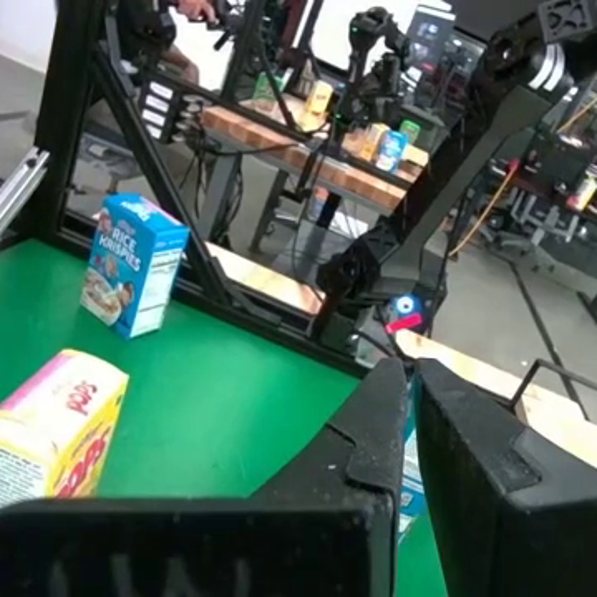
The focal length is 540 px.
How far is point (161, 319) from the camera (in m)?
0.553
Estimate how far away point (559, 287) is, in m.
4.801
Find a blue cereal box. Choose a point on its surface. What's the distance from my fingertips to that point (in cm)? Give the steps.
Where the fingertips would meet: pixel (421, 386), depth ≈ 10.9 cm
Blue cereal box: pixel (141, 237), depth ≈ 49.1 cm
Ahead = object depth - fingertip depth = 49.1 - 10.9 = 38.2 cm
Right of the fingertips ≈ -21.8 cm
Down from the fingertips ≈ -7.1 cm
Straight-line distance = √(ahead² + right² + down²) = √(38.2² + (-21.8)² + (-7.1)²) = 44.6 cm
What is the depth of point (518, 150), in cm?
379.5
